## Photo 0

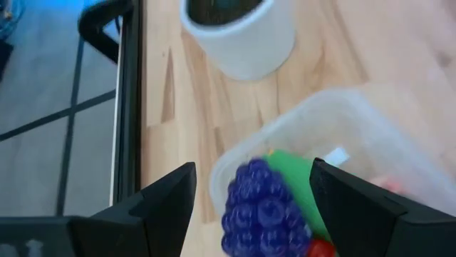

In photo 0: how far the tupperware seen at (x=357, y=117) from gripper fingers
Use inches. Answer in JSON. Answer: {"value_in": 5.2}
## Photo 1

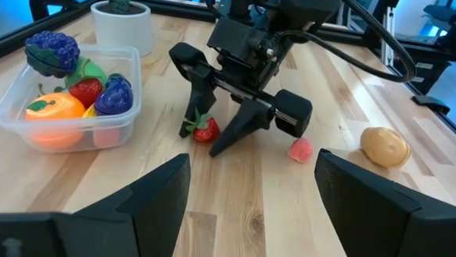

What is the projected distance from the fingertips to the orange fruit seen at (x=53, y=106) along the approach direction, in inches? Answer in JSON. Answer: {"value_in": 5.2}
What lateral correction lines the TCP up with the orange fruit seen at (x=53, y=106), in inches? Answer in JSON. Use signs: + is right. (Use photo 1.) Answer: {"right_in": -7.0}
